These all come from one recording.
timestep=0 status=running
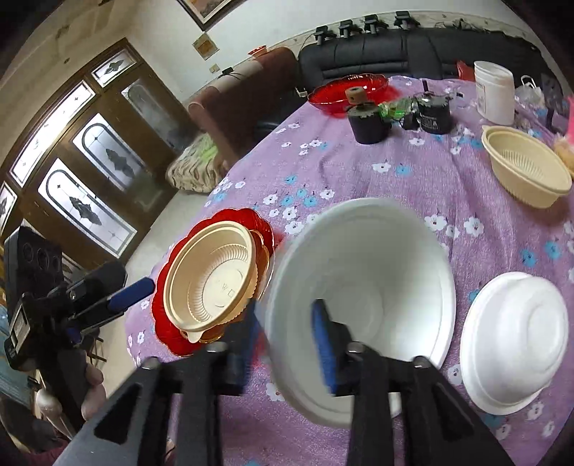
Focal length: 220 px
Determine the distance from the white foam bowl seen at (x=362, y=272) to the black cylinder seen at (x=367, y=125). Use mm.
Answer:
~270 millimetres.
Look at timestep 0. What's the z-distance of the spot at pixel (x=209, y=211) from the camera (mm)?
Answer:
~402 millimetres.
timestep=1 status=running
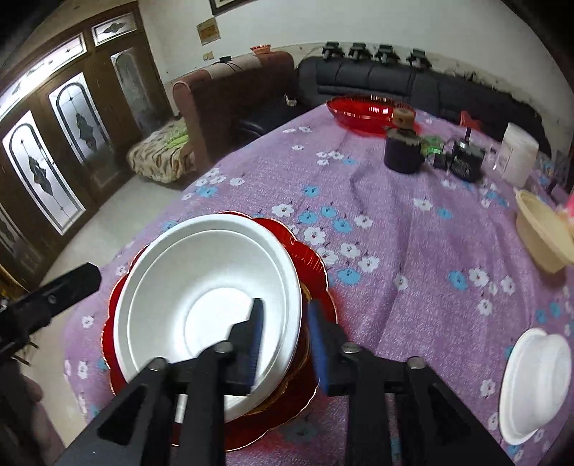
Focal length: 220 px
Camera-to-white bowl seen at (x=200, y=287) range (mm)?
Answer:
~188 millimetres.
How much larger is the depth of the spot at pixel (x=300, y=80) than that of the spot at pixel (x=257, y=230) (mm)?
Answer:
~1073 millimetres.
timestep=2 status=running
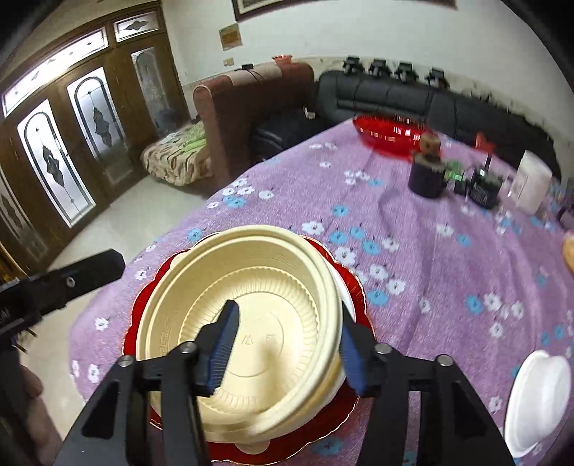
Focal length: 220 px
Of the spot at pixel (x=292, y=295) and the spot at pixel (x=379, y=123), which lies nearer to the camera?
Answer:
The spot at pixel (x=292, y=295).
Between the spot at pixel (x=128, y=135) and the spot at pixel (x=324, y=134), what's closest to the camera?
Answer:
The spot at pixel (x=324, y=134).
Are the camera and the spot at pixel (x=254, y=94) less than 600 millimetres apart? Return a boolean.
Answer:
False
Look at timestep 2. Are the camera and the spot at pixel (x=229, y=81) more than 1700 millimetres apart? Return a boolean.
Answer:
False
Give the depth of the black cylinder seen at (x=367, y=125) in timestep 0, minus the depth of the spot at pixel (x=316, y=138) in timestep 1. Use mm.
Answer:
-87 millimetres.
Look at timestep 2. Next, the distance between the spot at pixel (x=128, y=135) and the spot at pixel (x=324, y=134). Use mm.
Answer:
~2856 millimetres.
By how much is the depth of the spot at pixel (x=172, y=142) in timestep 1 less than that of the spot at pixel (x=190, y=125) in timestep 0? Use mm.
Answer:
1219 millimetres.
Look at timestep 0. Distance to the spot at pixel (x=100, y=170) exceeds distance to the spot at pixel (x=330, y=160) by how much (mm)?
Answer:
~1635 millimetres.
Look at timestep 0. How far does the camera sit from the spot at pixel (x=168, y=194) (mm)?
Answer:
~2822 millimetres.
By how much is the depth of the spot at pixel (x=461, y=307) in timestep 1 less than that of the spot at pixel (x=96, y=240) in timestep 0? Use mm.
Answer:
1964 millimetres.
